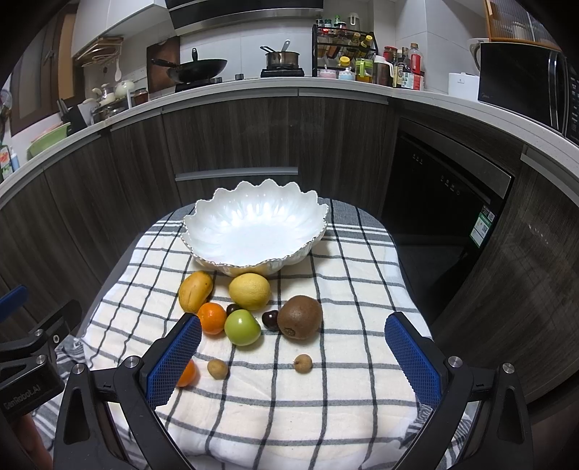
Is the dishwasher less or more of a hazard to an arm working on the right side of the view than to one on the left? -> more
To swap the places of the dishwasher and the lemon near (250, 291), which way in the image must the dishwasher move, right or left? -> left
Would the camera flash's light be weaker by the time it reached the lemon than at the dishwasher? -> no
